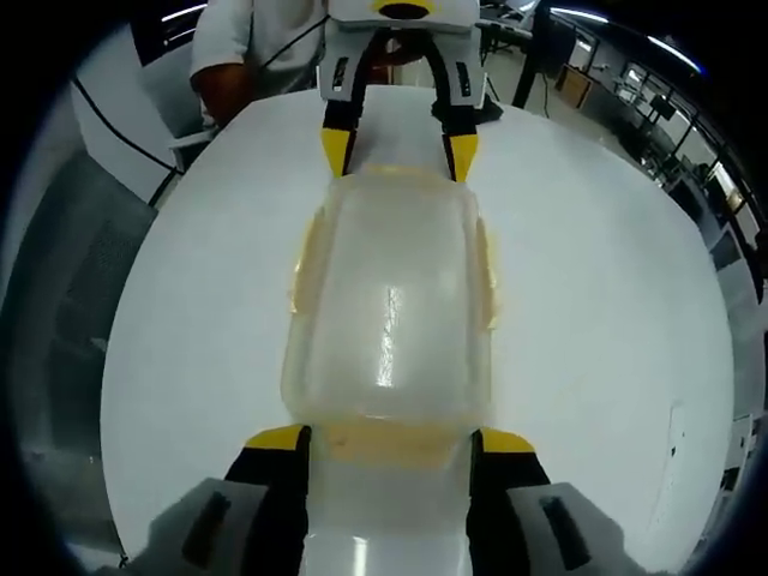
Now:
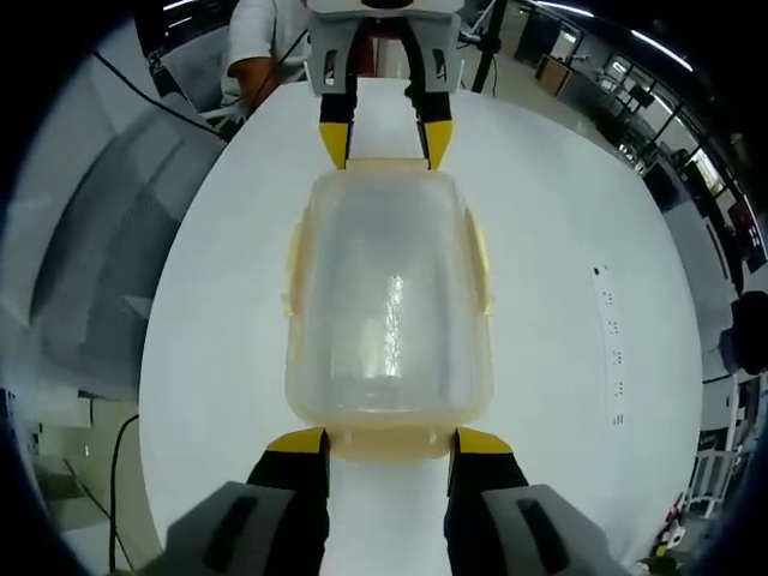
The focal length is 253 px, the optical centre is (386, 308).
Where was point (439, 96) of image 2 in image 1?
moved
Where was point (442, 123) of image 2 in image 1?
moved
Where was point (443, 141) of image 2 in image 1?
moved
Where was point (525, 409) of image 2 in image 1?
out of view
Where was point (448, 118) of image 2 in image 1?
moved
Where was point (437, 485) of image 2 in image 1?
out of view
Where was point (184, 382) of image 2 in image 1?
out of view
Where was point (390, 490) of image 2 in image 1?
out of view
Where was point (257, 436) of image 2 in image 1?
out of view
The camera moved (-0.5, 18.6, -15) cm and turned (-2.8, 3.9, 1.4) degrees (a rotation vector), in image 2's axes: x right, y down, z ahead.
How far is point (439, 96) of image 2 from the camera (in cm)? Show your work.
Same point in image 1: it moved, so can't triangulate
Depth ≈ 12.3 cm
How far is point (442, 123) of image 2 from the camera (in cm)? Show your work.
Same point in image 1: it moved, so can't triangulate
Depth ≈ 13.8 cm
